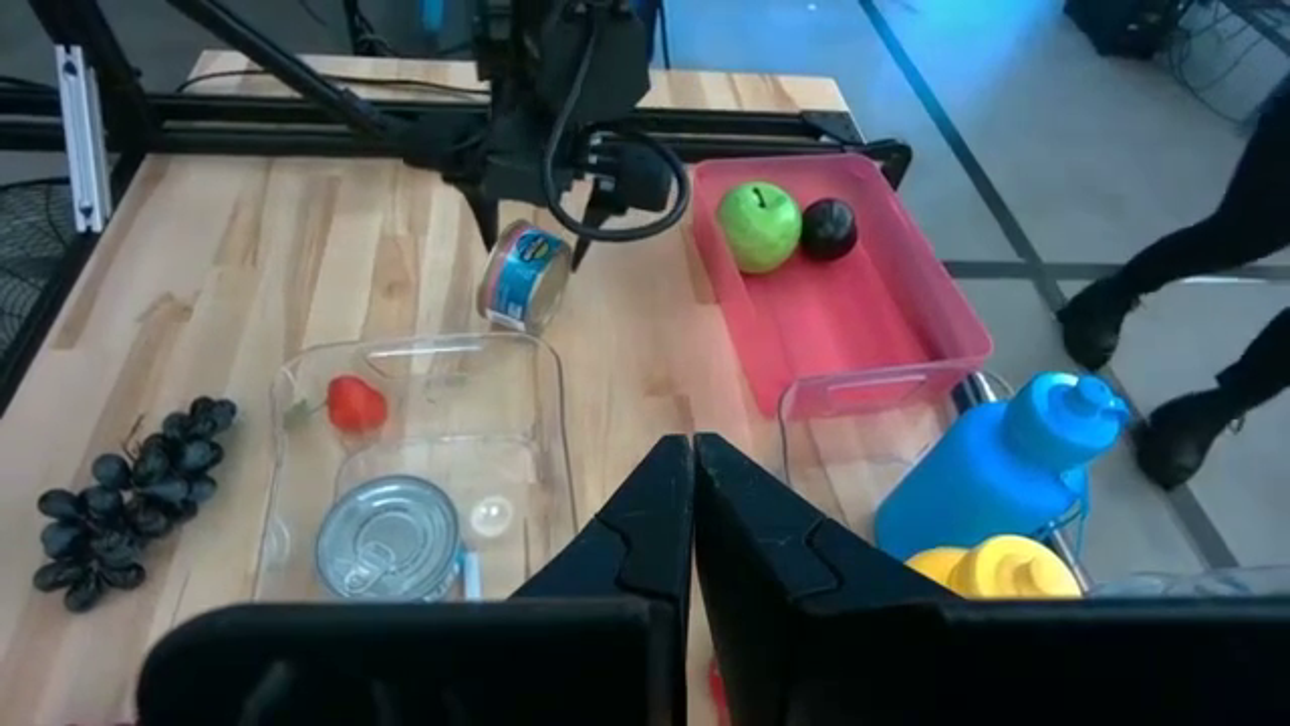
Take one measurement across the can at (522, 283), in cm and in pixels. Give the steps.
Real size ~ 8.0 cm
Edge pixels: (506, 327), (542, 231)
Size in pixels = sqrt((542 - 506)**2 + (327 - 231)**2) = 103 px
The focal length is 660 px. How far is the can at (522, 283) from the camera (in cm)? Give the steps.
Distance = focal length * real size / size in pixels = 660 * 8.0 / 103 = 51.3 cm
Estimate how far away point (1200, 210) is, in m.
2.33
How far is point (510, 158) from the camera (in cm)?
40.0
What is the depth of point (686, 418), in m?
0.52
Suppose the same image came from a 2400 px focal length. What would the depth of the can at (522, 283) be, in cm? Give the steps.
Distance = focal length * real size / size in pixels = 2400 * 8.0 / 103 = 186.4 cm
